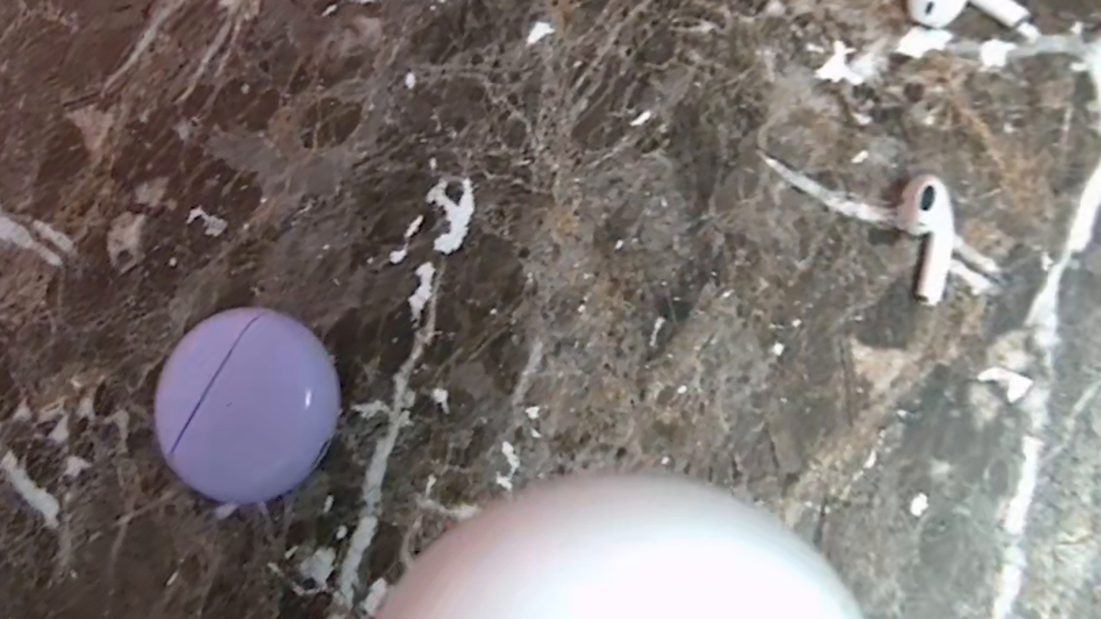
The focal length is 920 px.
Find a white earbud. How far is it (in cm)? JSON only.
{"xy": [931, 208], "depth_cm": 24.7}
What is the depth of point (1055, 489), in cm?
24.2
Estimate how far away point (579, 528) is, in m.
0.079
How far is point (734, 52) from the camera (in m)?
0.269
